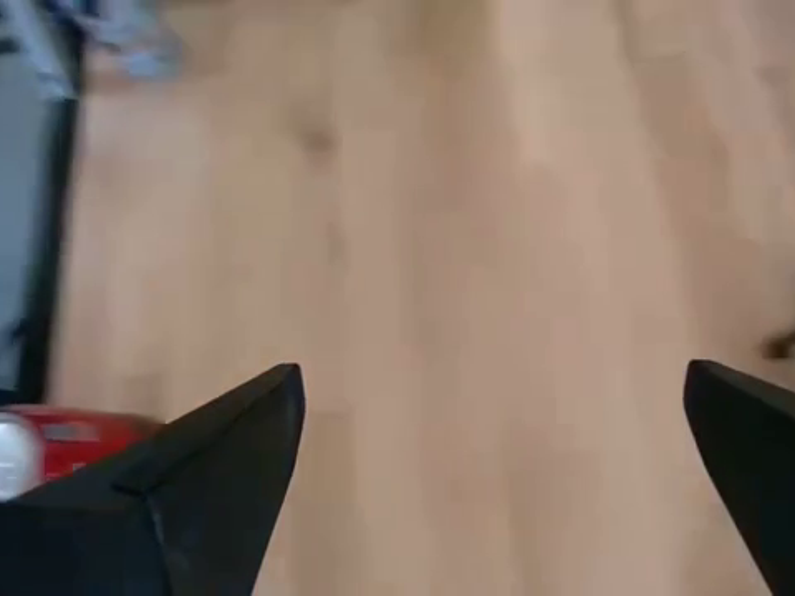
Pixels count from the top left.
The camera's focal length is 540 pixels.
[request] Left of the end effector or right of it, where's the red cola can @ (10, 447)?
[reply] left
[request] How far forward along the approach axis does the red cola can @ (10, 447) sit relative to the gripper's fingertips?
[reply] ~12.1 cm
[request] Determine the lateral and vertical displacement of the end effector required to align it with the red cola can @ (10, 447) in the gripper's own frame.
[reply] left: 22.2 cm, then down: 10.5 cm
